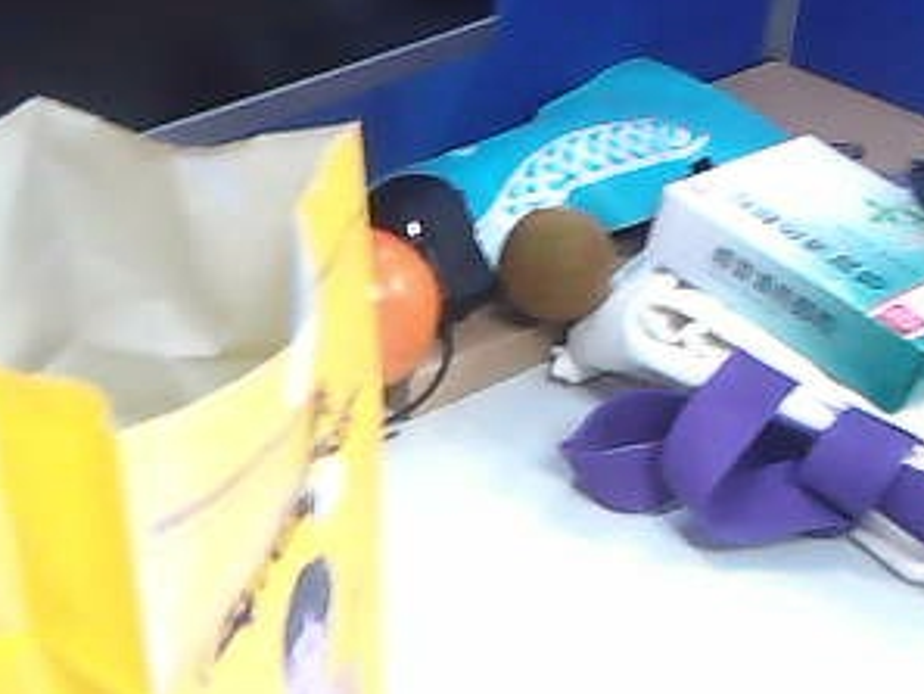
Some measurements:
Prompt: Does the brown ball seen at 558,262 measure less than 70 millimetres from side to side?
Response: yes

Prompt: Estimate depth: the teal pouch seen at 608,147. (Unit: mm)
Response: 803 millimetres

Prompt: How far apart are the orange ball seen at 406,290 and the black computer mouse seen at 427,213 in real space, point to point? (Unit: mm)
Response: 88 millimetres

